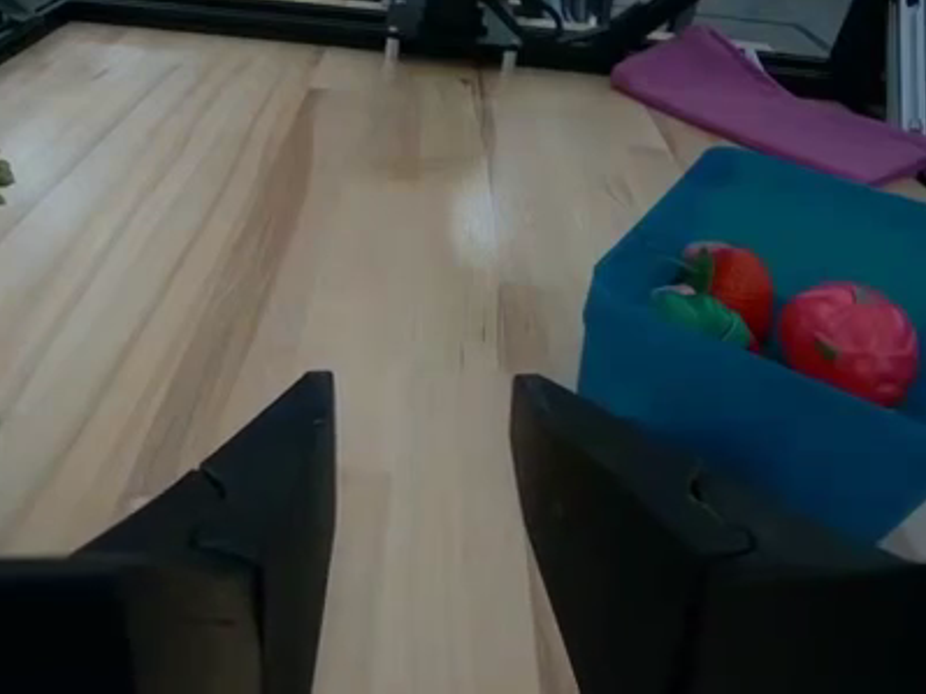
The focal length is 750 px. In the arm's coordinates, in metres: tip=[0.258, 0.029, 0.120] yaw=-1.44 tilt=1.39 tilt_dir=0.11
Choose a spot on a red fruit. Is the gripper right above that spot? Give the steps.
Red fruit: at (725, 268)
Going straight down, the gripper lands: below the picture
Offset right in the picture: about 0.144 m
Offset up in the picture: about 0.180 m
Picture right, in the arm's axes = (cos(yaw), sin(yaw)) = (cos(-1.44), sin(-1.44)) = (0.130, -0.991)
Picture up, in the arm's axes = (-sin(yaw), cos(yaw)) = (0.991, 0.130)
Move = offset right * picture right + offset up * picture up = 0.144 * (0.130, -0.991) + 0.180 * (0.991, 0.130) = (0.197, -0.119) m
Target = tip + move = (0.258, 0.029) + (0.197, -0.119) = (0.455, -0.090) m
Length of the move = sqrt(0.197^2 + (-0.119)^2) = 0.230 m
Lined up (within 0.02 m)? 0.230 >= 0.02, so no
